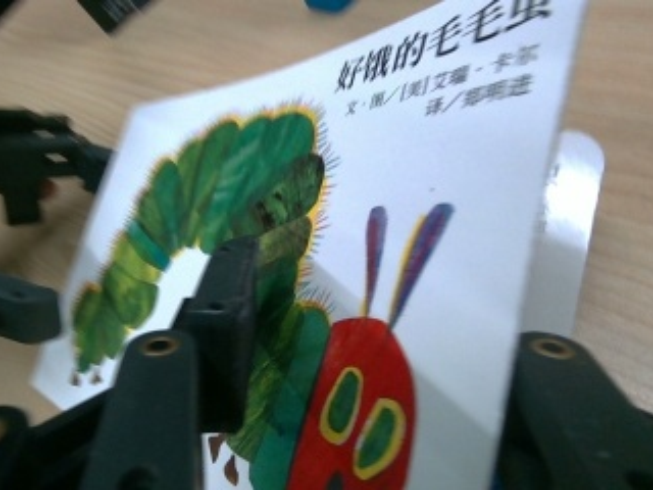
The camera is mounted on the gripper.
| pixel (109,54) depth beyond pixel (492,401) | 25 cm |
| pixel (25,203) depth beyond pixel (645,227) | 7 cm |
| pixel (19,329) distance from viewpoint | 13 cm |
